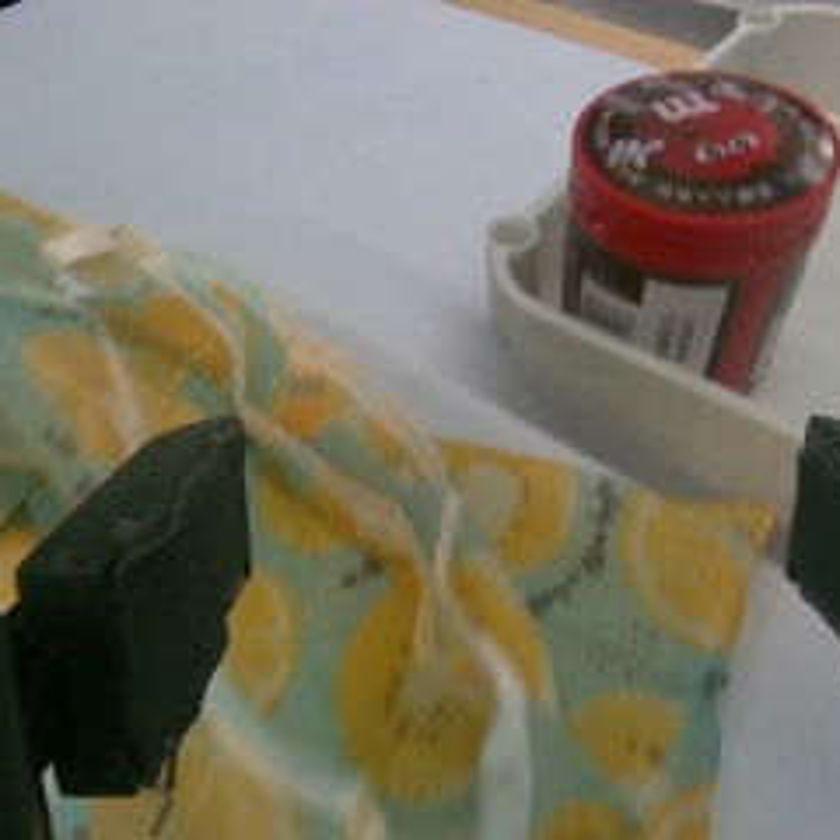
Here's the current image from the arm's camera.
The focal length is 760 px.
If the camera had to face the red-lidded jar squarely, which way would it rotate, right or left? Format: JSON
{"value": "right"}
Suppose two copies of the red-lidded jar slid sideways at the same speed in opposite directions. Which way, right or left, is the one that exits the photo first going? Format: JSON
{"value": "right"}
